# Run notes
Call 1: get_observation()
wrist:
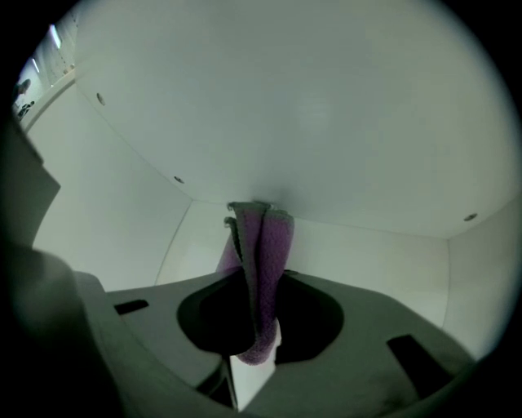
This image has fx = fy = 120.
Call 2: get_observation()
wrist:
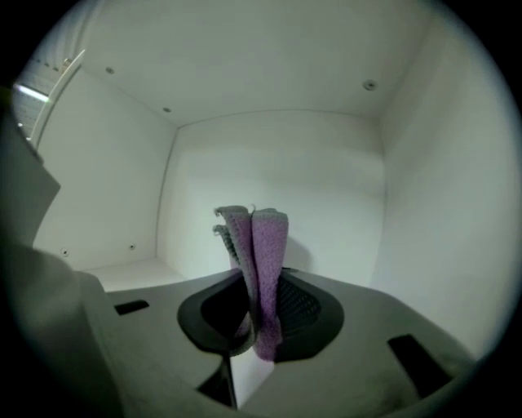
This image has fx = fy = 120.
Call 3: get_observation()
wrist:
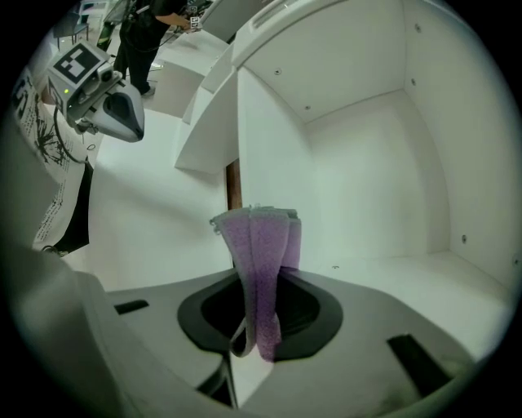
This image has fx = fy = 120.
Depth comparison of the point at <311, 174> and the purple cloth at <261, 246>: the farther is the point at <311, 174>.
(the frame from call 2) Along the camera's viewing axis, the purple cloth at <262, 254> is 8.9 centimetres out.
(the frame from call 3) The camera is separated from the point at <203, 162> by 50.3 centimetres.
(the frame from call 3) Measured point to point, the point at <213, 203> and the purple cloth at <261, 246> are 59.0 centimetres apart.
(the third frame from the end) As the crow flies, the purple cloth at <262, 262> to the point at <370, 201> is 9.2 centimetres.
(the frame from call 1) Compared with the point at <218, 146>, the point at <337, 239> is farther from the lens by 2.9 centimetres.
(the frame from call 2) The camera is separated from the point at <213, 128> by 19.4 centimetres.
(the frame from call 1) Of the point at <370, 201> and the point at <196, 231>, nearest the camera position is the point at <370, 201>.
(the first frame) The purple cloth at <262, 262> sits 8.2 centimetres from the camera.
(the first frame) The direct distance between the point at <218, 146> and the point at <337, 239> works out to 13.2 centimetres.
